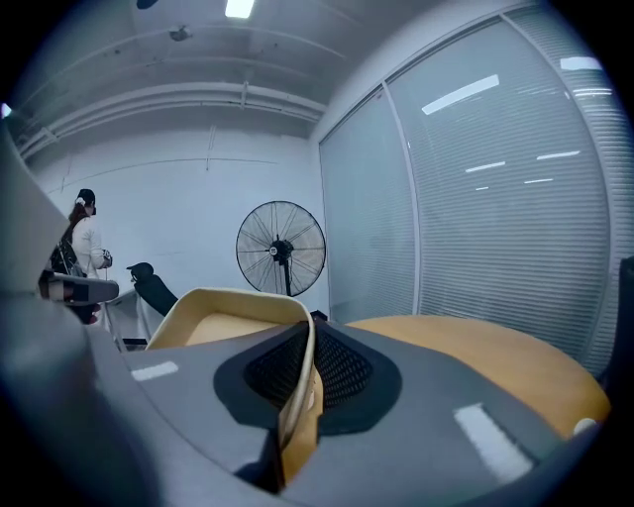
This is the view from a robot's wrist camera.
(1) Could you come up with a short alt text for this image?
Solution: Fisheye gripper view of a pale yellow container indoors
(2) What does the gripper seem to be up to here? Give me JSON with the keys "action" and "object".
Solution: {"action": "holding", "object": "yellowish tray-like container"}
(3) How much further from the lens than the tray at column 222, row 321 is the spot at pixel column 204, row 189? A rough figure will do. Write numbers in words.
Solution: One hundred seventeen centimetres.
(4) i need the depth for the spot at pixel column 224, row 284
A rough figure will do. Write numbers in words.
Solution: One hundred forty-four centimetres.
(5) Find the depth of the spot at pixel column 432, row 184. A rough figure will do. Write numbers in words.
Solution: Sixty-nine centimetres.
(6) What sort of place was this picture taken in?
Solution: An indoor office or workshop space
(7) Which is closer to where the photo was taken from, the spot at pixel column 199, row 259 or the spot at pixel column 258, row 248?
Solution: The spot at pixel column 258, row 248.
